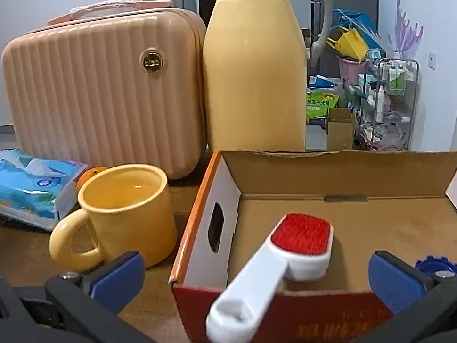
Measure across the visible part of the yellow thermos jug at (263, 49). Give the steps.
Actual span ≈ 15.3 cm
Endpoints: (203, 47), (321, 52)
Span in pixels = √((321 − 203)² + (52 − 47)²) = 118 px
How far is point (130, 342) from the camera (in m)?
0.063
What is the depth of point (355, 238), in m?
0.377
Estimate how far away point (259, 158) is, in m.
0.429
